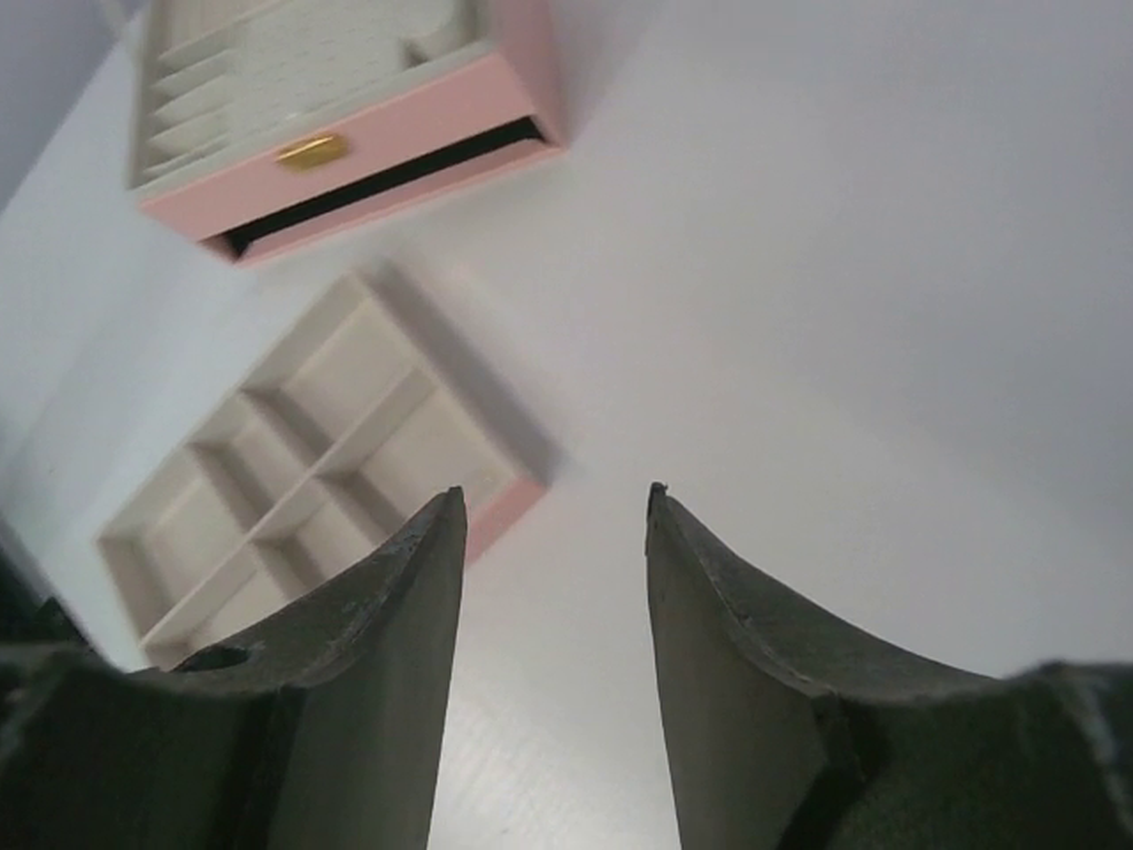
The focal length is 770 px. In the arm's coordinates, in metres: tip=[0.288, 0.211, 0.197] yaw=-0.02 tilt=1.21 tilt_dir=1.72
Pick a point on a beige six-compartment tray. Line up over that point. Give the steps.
Beige six-compartment tray: at (344, 434)
Where the gripper would land: (740, 584)
Error right in the image ~ -0.187 m
Error up in the image ~ 0.077 m
Image right, in the arm's axes = (cos(yaw), sin(yaw)) = (cos(-0.02), sin(-0.02)) = (1.000, -0.020)
Image up, in the arm's axes = (-sin(yaw), cos(yaw)) = (0.020, 1.000)
Move = error right * image right + error up * image up = -0.187 * (1.000, -0.020) + 0.077 * (0.020, 1.000) = (-0.185, 0.081) m
Goal = tip + move = (0.288, 0.211) + (-0.185, 0.081) = (0.103, 0.292) m
Distance to move = sqrt((-0.185)**2 + 0.081**2) = 0.202 m
Lined up already (within 0.02 m)? 0.202 >= 0.02, so no
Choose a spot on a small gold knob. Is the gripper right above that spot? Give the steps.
Small gold knob: at (308, 154)
Where the gripper would land: (740, 584)
Error right in the image ~ -0.190 m
Error up in the image ~ 0.215 m
Image right, in the arm's axes = (cos(yaw), sin(yaw)) = (cos(-0.02), sin(-0.02)) = (1.000, -0.020)
Image up, in the arm's axes = (-sin(yaw), cos(yaw)) = (0.020, 1.000)
Move = error right * image right + error up * image up = -0.190 * (1.000, -0.020) + 0.215 * (0.020, 1.000) = (-0.186, 0.219) m
Goal = tip + move = (0.288, 0.211) + (-0.186, 0.219) = (0.102, 0.430) m
Distance to move = sqrt((-0.186)**2 + 0.219**2) = 0.287 m
Lined up (within 0.02 m)? 0.287 >= 0.02, so no
